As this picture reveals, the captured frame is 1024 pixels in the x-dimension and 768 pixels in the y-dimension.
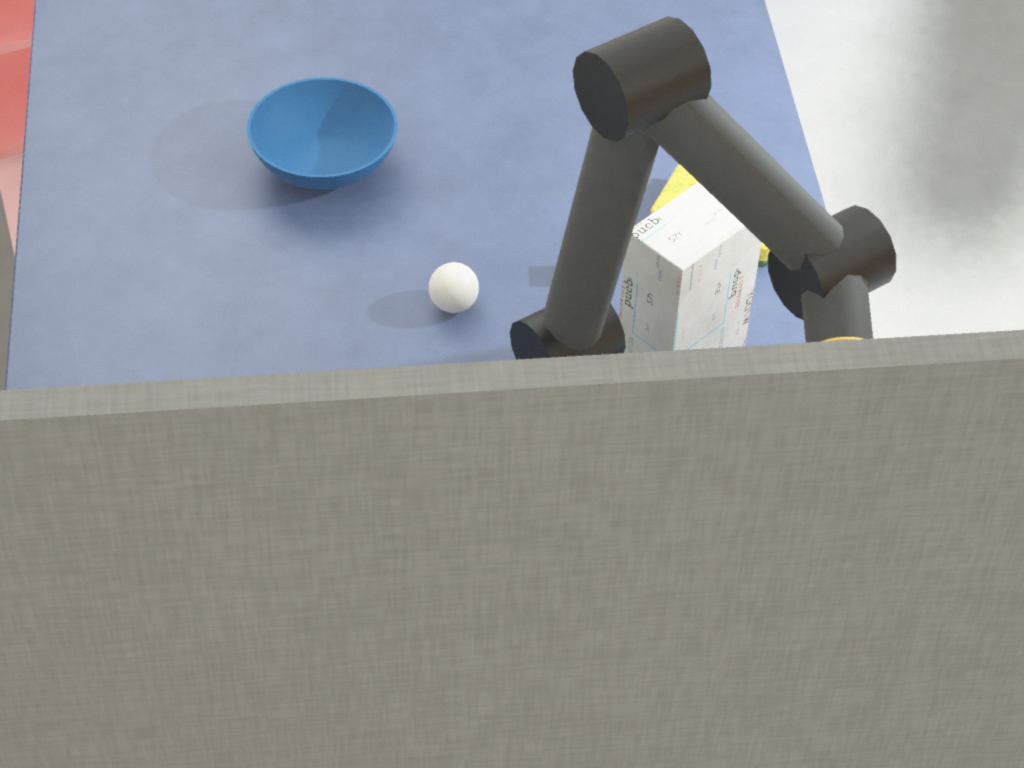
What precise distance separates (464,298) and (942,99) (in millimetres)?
1392

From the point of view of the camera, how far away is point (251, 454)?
3.501 feet

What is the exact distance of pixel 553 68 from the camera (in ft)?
6.579

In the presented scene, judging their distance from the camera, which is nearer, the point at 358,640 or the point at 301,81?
the point at 358,640

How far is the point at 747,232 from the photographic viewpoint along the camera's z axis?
1.638m

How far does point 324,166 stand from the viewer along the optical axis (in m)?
1.898

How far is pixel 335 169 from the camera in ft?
6.220

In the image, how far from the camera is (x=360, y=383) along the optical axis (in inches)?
41.35

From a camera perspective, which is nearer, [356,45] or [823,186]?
[356,45]

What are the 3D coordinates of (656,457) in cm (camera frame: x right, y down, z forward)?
(7.7, 3.9, 110.3)

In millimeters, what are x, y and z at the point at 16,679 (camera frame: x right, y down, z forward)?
(-285, 170, 1194)

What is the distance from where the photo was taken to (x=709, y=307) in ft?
5.462

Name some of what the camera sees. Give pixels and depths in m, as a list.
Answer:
- ball (453, 287): 1.754 m
- box (688, 277): 1.607 m

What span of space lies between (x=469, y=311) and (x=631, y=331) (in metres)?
0.166

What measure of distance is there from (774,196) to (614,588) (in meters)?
0.335

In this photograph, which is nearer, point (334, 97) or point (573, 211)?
point (573, 211)

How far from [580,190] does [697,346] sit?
299mm

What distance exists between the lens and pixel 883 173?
283.8cm
